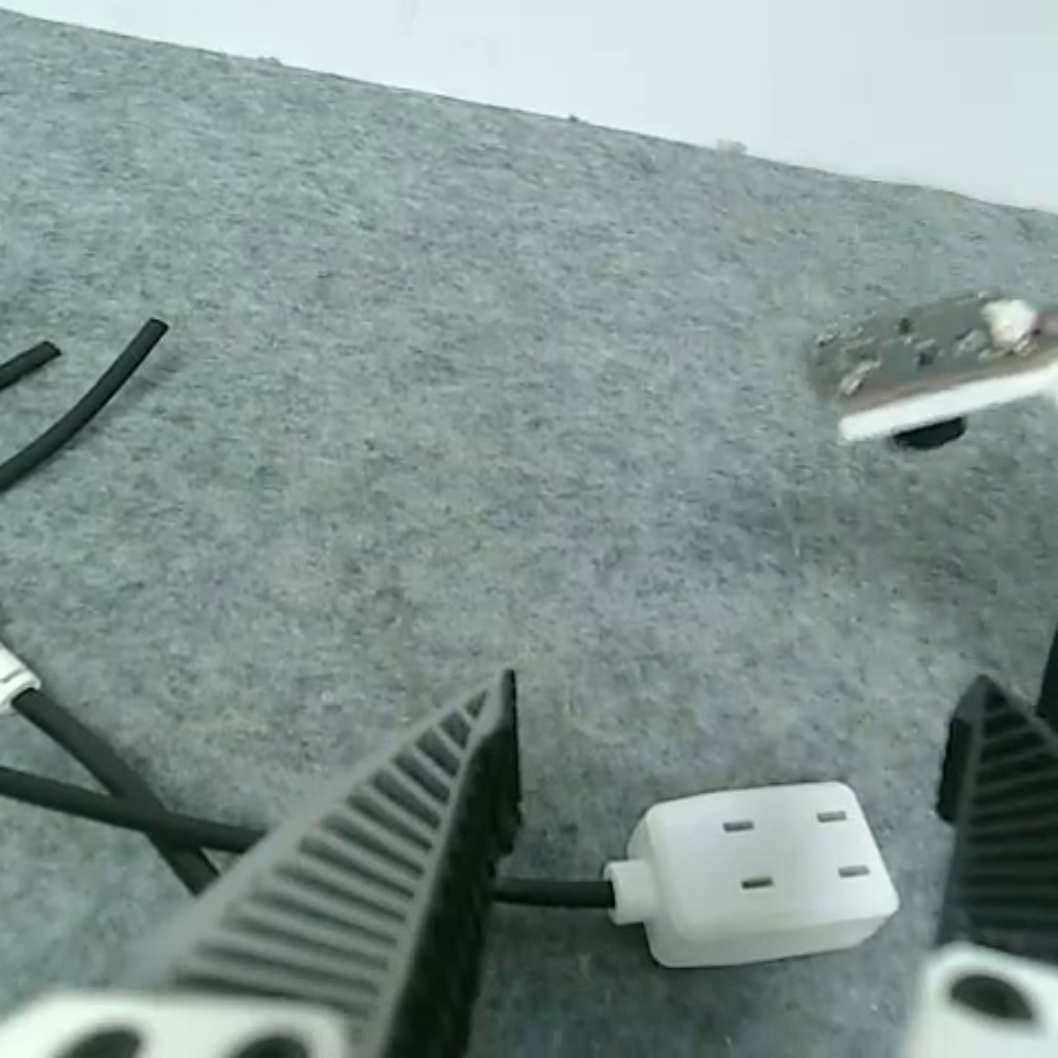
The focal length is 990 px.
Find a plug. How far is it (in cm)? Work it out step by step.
Location: (770, 871)
Edge pixels: (615, 893), (879, 858)
Span in pixels = √((879 − 615)² + (893 − 858)²) = 266 px
Physical span ≈ 5.4 cm
Distance from the camera = focal length × physical span ÷ span in pixels = 990 × 5.4 ÷ 266 = 20.1 cm
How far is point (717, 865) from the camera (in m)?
0.19
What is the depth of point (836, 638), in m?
0.27
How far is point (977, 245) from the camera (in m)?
0.46
